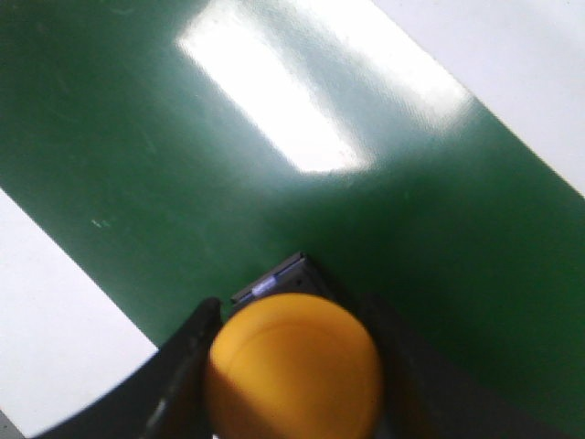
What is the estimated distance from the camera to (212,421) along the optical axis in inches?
3.37

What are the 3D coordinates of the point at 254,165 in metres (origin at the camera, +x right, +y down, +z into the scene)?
(-0.013, -0.017, 0.170)

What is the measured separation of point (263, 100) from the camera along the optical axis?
169 mm

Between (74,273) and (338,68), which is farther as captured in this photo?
(74,273)

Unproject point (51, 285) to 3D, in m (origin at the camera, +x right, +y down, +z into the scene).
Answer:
(-0.135, 0.044, 0.257)

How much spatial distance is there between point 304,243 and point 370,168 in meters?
0.037

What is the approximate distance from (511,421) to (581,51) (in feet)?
0.723

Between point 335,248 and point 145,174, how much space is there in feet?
0.259

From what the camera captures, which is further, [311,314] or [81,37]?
[81,37]

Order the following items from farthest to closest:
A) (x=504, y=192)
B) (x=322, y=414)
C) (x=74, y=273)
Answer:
(x=74, y=273), (x=504, y=192), (x=322, y=414)

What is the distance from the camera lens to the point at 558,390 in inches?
6.26

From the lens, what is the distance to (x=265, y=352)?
87 millimetres

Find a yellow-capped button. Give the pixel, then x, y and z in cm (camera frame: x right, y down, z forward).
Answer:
[292, 375], at (0.1, 3.1, 8.5)

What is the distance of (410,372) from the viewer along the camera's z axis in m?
0.078

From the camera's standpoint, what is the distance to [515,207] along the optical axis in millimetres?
158

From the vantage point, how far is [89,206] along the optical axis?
179 millimetres

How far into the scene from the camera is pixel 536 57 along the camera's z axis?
0.223 m

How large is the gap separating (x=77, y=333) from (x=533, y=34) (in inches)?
11.34
